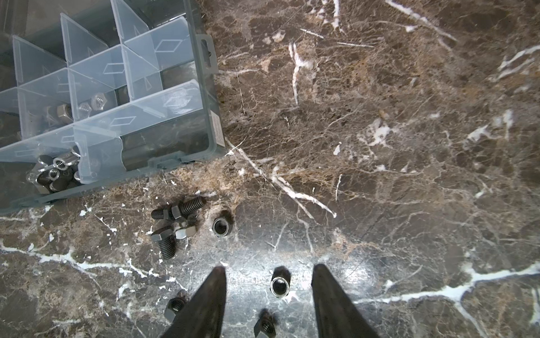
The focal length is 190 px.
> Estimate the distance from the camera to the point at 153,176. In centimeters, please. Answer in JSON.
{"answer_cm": 25.1}
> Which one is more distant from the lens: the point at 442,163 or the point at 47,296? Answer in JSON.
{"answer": "point at 47,296"}
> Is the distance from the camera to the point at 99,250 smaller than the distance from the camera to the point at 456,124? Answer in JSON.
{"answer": false}
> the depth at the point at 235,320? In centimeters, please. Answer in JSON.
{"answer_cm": 22.2}
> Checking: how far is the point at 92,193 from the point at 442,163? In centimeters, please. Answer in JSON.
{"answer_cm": 43.4}
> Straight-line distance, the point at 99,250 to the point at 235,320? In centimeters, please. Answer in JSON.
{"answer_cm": 20.5}
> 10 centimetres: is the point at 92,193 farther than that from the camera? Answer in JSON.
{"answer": true}
